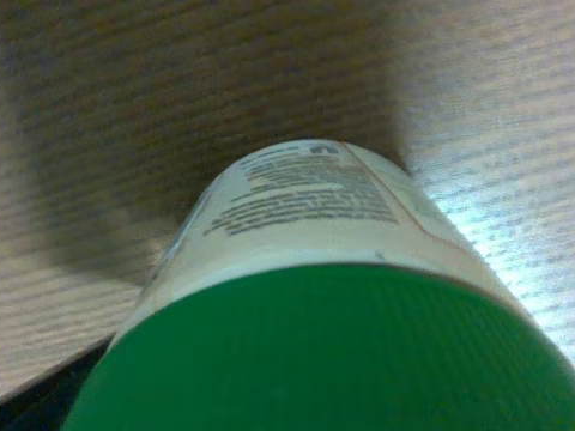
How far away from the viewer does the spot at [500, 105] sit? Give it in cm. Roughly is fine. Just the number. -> 9
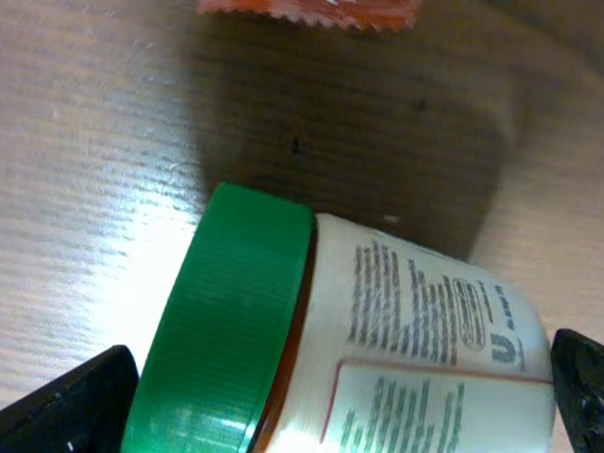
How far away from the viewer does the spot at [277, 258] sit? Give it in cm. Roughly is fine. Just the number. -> 8
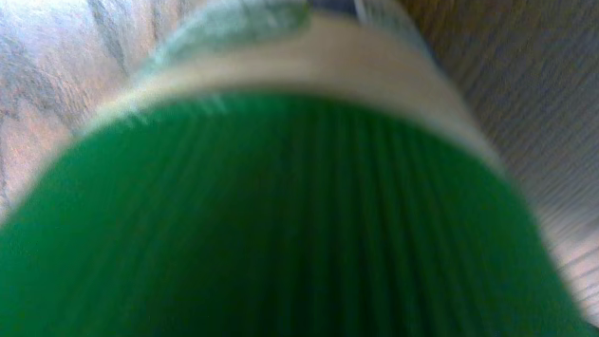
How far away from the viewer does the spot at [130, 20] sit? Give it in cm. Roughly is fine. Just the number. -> 8
